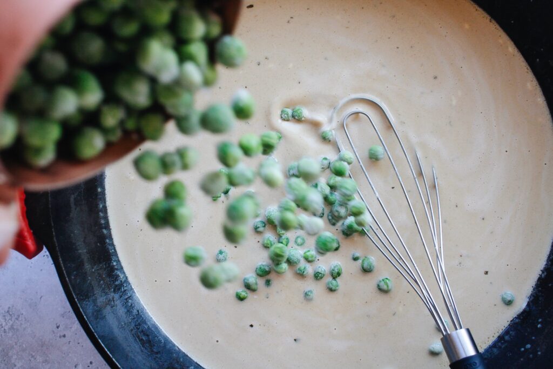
the stainless steel ferrule depth (from camera) ... 40 cm
